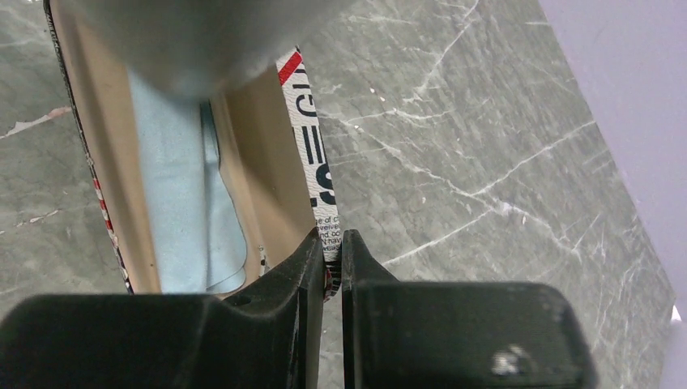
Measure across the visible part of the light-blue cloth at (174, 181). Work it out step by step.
True size: about 3.4 cm
Edge pixels: (143, 187), (219, 174)
Size in pixels = sqrt((219 - 143)^2 + (187 - 174)^2) = 77 px
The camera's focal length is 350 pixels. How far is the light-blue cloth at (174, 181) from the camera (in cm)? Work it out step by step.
Depth = focal length * true size / size in pixels = 350 * 3.4 / 77 = 15.5 cm
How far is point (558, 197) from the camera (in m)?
0.40
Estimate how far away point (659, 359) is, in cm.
47.9
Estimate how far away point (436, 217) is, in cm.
28.3
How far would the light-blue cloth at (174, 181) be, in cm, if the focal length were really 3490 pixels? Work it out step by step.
Depth = focal length * true size / size in pixels = 3490 * 3.4 / 77 = 154.1 cm
